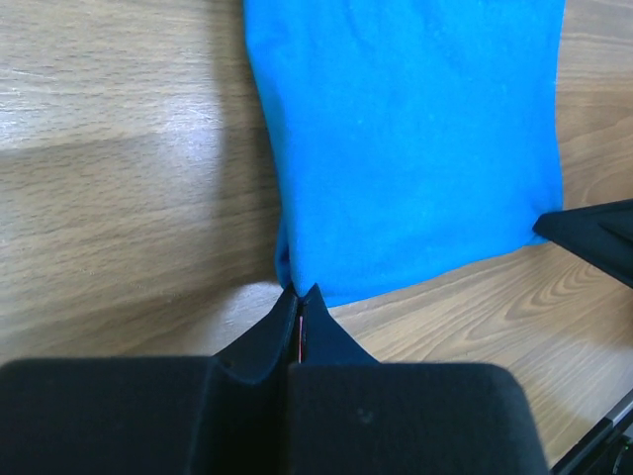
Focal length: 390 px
[request] Does the spot at x=460, y=208 lie beyond 10 inches of the camera?
[reply] No
[request] Does the spot at x=94, y=173 lie beyond 3 inches of the camera?
[reply] Yes
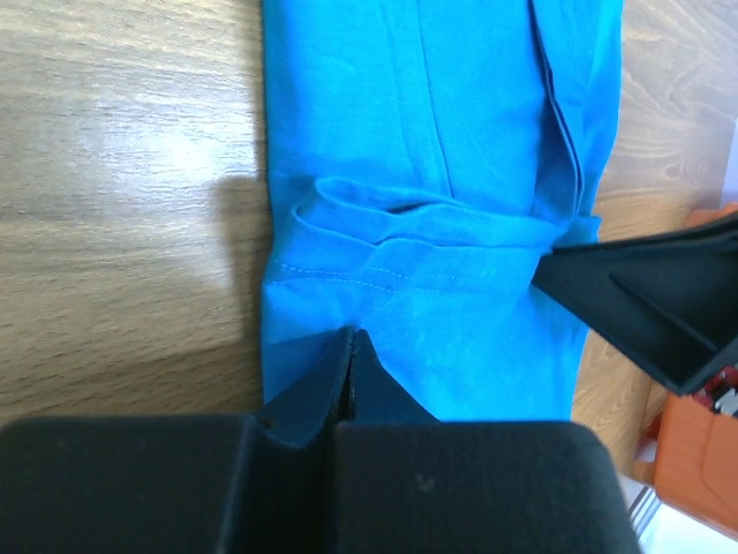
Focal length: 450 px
[request] Does the spot at x=311, y=27 lie beyond 2 inches of the camera?
[reply] Yes
[request] Does the spot at x=476, y=224 lie beyond 4.2 inches of the camera?
[reply] Yes
